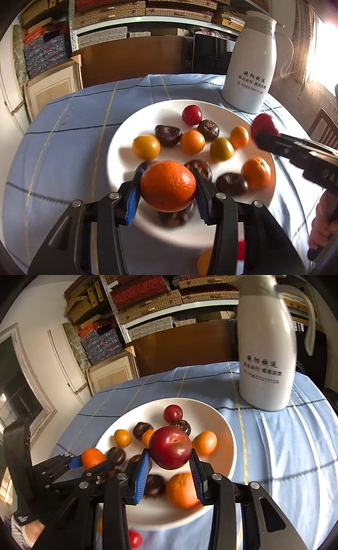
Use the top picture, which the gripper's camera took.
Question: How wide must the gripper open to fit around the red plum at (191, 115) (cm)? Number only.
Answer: 3.7

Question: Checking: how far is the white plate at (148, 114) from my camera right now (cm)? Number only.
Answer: 23.2

